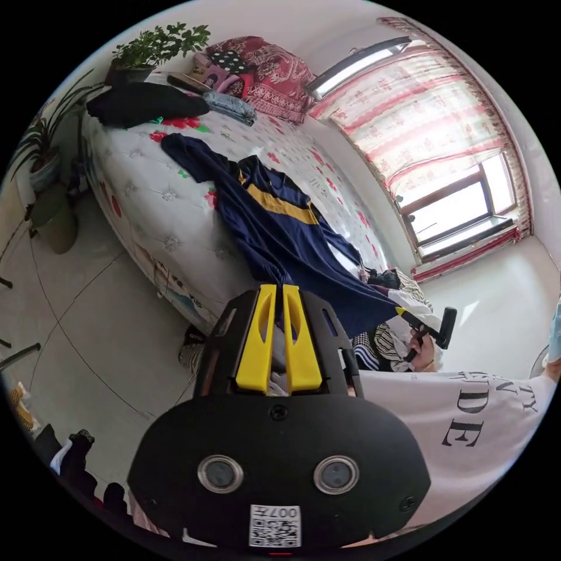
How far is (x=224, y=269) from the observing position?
36.4cm

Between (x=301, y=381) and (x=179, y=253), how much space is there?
14.32 inches

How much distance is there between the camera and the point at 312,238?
25.90 inches

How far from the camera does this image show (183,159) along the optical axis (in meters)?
0.350

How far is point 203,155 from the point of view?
0.380 metres

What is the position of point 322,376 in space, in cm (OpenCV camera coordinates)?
(1.8, 4.0, 6.4)

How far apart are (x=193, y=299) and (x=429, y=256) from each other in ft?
7.761

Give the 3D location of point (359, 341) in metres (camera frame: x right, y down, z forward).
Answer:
(0.321, 0.239, 0.621)

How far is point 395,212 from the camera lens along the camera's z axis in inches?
66.36

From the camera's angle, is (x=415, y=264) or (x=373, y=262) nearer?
(x=373, y=262)

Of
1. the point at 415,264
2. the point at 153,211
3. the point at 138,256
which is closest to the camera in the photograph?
the point at 153,211

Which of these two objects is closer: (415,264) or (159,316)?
(159,316)

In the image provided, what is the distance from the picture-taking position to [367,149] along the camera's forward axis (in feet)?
4.683

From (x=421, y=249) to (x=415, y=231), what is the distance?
0.303 metres

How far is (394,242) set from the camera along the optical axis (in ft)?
6.309

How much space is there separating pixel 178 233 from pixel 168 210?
2.65 inches

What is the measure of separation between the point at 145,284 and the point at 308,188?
3.921 feet

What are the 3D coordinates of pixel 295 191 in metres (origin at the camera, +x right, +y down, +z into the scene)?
(0.061, -0.444, 0.709)

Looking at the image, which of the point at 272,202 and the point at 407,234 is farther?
the point at 407,234

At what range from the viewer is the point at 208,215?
0.372 meters

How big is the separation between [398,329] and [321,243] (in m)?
0.505

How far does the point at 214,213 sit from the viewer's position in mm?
387

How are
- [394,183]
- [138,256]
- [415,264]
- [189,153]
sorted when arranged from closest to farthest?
[189,153] < [138,256] < [394,183] < [415,264]
